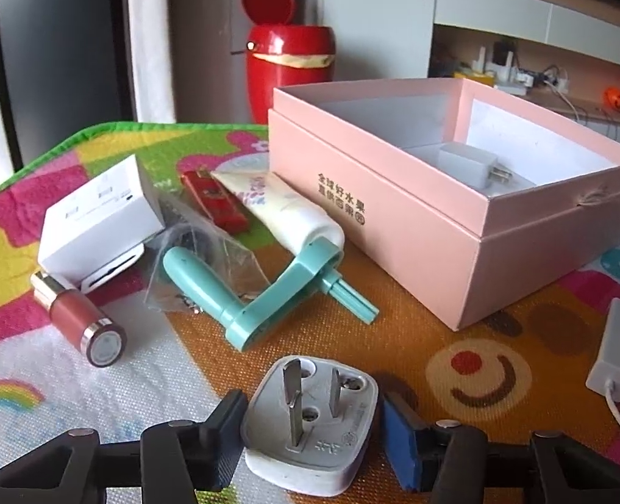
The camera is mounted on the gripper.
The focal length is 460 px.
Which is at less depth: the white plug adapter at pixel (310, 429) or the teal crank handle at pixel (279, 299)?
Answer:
The white plug adapter.
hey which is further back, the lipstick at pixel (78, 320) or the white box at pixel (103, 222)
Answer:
The white box.
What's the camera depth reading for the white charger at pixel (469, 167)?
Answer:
About 33.7cm.
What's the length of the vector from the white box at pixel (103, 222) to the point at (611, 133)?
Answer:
About 255.8cm.
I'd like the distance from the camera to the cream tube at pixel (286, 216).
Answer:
About 24.5cm.
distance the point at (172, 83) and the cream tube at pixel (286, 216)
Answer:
About 103.2cm.
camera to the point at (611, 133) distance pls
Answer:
About 200.2cm.
